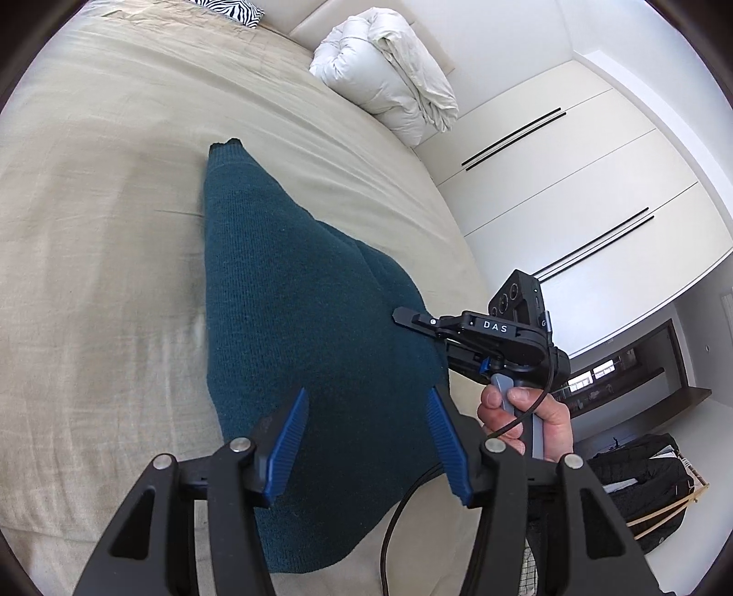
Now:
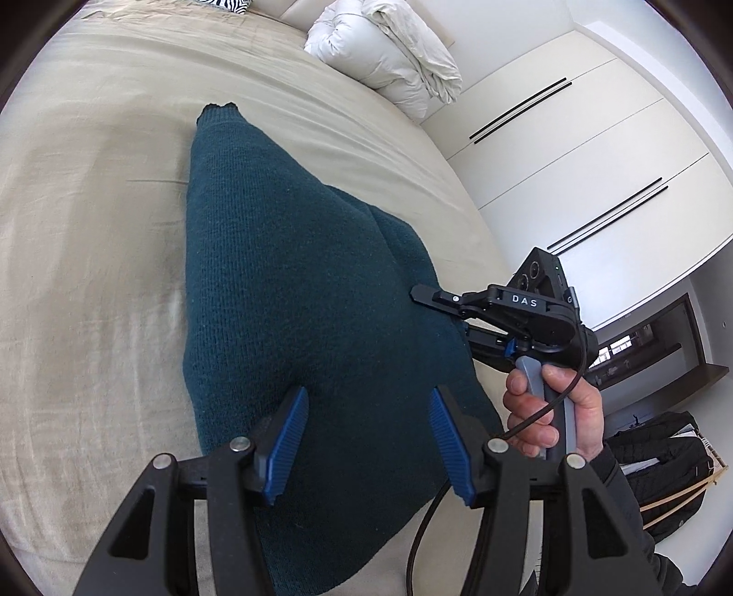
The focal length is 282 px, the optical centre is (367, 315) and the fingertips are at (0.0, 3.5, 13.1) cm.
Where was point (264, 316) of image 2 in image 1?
[265, 335]
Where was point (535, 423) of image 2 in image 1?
[504, 436]
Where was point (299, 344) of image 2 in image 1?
[298, 356]
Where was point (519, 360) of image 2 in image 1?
[493, 376]
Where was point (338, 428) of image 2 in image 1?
[333, 433]
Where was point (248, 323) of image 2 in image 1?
[251, 342]
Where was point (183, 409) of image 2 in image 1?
[207, 412]
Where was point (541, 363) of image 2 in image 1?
[513, 380]
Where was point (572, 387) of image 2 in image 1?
[537, 404]
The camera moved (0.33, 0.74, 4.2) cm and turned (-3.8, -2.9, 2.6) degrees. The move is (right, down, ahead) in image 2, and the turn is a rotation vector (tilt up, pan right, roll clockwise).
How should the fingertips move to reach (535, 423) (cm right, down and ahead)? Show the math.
Same point in image 1: (504, 436)
Lens distortion: too large to triangulate
Depth by eye ≈ 18.8 cm
Right of the camera ≈ 13.8 cm
Down from the camera ≈ 8.8 cm
From the fingertips = (right, down, depth) - fingertips = (13.8, 8.8, 18.8) - (0.0, 3.5, 13.1) = (13.8, 5.3, 5.7) cm
If I closed now, would that point be between the fingertips? no
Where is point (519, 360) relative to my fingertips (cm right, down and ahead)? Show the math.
Same point in image 1: (493, 376)
Lens distortion: too large to triangulate
Depth by eye ≈ 21.4 cm
Right of the camera ≈ 13.0 cm
Down from the camera ≈ 3.8 cm
From the fingertips = (right, down, depth) - fingertips = (13.0, 3.8, 21.4) - (0.0, 3.5, 13.1) = (13.0, 0.3, 8.3) cm
If I closed now, would that point be between the fingertips? no
